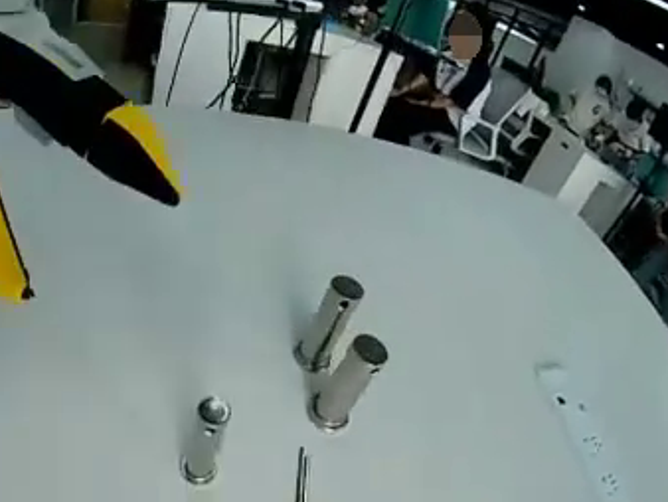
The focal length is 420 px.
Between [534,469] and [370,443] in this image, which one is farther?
[534,469]

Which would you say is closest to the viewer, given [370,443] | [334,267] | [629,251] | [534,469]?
[370,443]

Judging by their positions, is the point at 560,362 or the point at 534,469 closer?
the point at 534,469

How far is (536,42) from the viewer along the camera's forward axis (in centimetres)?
475.2

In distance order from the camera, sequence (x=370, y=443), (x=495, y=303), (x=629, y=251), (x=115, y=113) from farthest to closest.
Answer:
(x=629, y=251)
(x=495, y=303)
(x=370, y=443)
(x=115, y=113)

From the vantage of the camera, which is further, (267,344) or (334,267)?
(334,267)

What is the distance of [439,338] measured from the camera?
332 millimetres

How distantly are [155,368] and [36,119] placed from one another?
0.498 ft

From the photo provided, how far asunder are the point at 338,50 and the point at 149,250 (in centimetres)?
184.1

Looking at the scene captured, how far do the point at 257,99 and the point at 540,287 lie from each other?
2.497m

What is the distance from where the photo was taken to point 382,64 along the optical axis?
173.4 cm

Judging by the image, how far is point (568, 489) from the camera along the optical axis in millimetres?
257

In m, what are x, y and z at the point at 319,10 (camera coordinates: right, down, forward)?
(-0.009, -0.368, 0.560)

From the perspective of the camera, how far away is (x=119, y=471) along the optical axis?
16.2 centimetres

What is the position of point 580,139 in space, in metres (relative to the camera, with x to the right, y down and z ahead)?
(2.447, -1.222, 3.554)

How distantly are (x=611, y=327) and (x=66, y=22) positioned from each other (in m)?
5.434

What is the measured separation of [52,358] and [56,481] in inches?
2.99

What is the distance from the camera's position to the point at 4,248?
0.084 m

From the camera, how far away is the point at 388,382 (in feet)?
0.901

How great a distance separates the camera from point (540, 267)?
0.540 meters

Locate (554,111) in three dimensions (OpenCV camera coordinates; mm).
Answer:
(2375, -1597, 3896)

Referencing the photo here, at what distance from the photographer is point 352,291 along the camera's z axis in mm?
231

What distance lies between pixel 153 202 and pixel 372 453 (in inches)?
10.56
